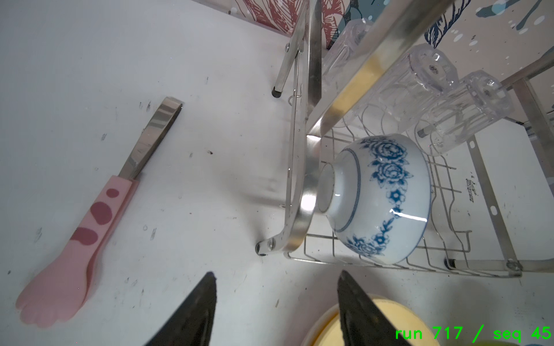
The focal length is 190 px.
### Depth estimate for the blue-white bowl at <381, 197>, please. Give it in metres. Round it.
Around 0.14 m.

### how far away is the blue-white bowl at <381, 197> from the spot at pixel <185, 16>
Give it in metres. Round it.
About 0.39 m, straight-line.

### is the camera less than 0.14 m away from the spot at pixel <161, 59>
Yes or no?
no

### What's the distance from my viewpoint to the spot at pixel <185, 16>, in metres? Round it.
Approximately 0.33 m.

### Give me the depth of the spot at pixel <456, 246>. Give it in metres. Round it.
Its depth is about 0.33 m.

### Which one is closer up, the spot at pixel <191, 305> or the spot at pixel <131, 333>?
It looks like the spot at pixel <191, 305> is nearer.

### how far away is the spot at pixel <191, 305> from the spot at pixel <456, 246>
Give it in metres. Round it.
Estimated: 0.43 m.

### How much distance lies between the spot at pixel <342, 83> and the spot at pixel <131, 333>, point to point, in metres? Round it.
Straight line: 0.27 m.

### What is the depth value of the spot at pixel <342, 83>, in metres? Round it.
Depth: 0.10 m.

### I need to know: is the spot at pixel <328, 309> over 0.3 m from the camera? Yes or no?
no

